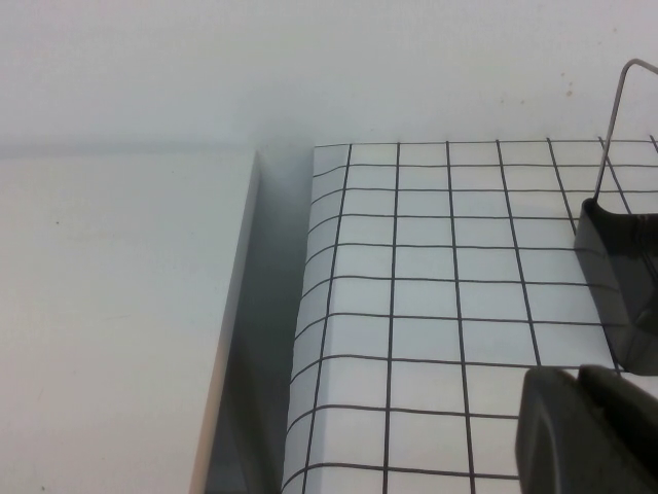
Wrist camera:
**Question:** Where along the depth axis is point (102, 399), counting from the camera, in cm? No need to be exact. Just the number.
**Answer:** 41

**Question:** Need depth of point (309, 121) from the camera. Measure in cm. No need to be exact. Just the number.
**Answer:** 61

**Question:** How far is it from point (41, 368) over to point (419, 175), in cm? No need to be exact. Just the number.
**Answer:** 35

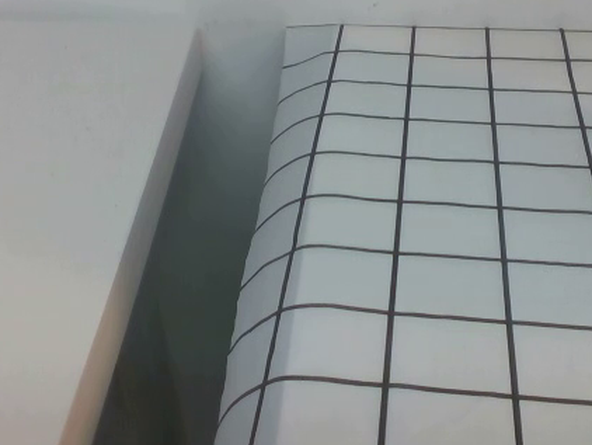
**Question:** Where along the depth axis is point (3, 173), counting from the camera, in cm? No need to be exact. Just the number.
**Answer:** 44

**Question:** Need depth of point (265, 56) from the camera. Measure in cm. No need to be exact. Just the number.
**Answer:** 59

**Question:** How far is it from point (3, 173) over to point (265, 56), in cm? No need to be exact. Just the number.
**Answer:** 21

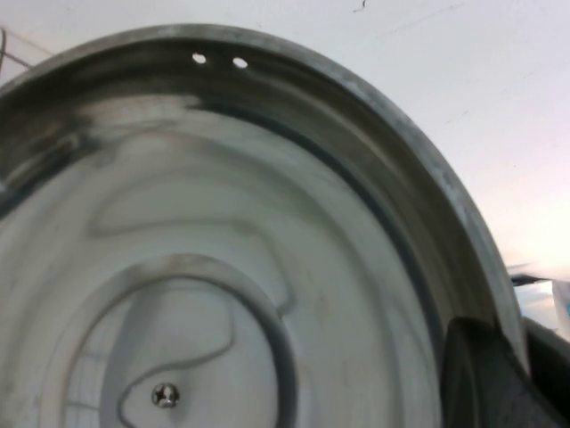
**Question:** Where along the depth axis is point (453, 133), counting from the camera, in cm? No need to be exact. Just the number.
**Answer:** 52

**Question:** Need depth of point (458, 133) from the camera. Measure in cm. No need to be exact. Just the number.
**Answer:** 52

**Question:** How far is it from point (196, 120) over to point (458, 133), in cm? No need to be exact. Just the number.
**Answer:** 40

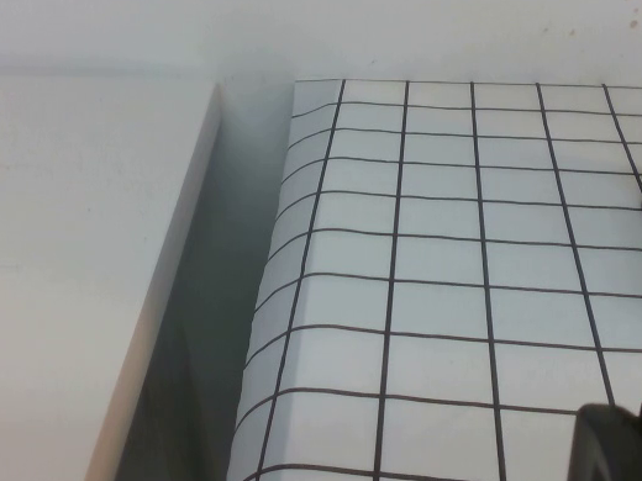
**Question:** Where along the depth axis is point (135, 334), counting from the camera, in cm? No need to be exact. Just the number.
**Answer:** 36

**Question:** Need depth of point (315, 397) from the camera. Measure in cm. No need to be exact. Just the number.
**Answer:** 32

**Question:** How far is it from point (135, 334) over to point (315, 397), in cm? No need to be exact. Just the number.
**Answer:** 10

